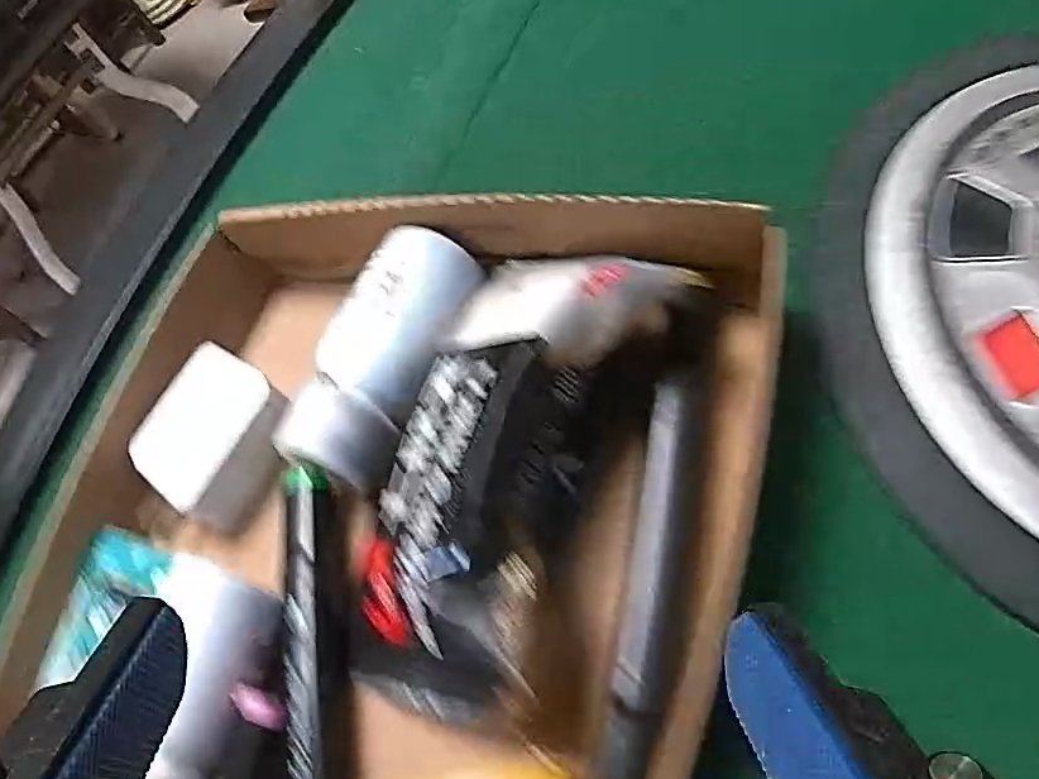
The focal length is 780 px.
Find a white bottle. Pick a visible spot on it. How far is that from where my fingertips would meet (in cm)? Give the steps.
Where the fingertips would meet: pixel (458, 608), depth ≈ 12.9 cm
White bottle: pixel (376, 352), depth ≈ 20.5 cm
Ahead = object depth - fingertip depth = 20.5 - 12.9 = 7.6 cm
Right of the fingertips ≈ -2.1 cm
Down from the fingertips ≈ -4.8 cm
Straight-line distance = √(ahead² + right² + down²) = √(7.6² + (-2.1)² + (-4.8)²) = 9.2 cm
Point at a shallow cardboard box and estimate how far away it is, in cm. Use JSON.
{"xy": [263, 283], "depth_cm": 27.3}
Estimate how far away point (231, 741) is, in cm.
17.9
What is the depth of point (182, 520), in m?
0.238
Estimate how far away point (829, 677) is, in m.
0.086
